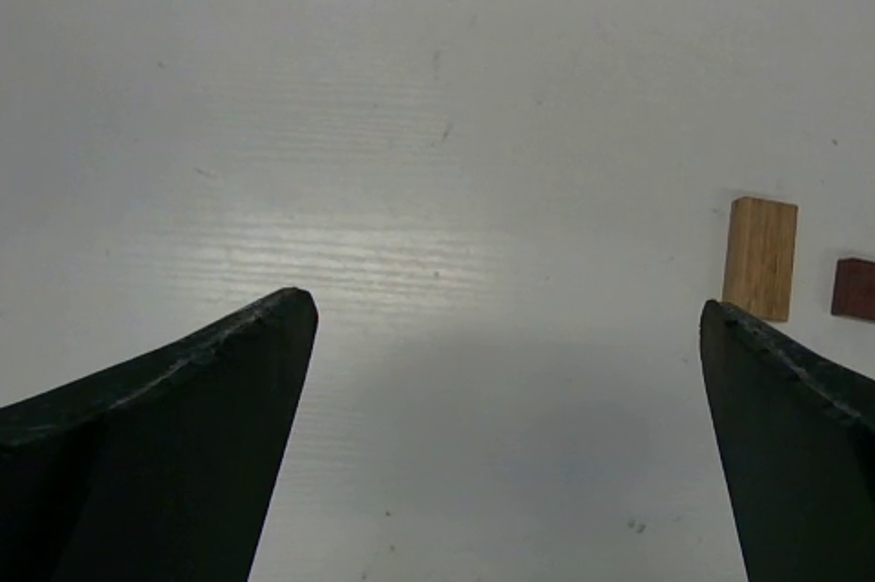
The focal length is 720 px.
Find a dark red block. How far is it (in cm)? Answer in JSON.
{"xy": [868, 288], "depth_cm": 35.7}
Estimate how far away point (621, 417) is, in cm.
34.7
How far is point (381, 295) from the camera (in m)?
0.341
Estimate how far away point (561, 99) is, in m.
0.364
